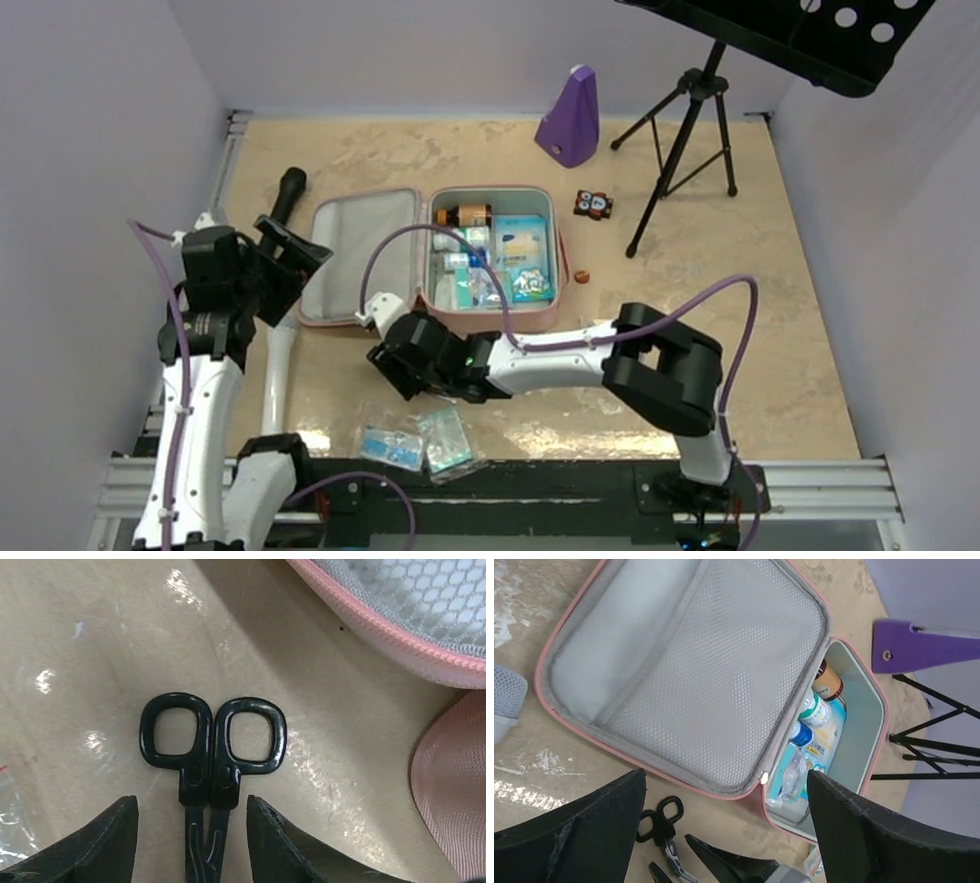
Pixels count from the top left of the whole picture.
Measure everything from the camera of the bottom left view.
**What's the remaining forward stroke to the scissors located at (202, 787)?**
Around 1.7 centimeters

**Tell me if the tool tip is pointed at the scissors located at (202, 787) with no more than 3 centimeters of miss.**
Yep

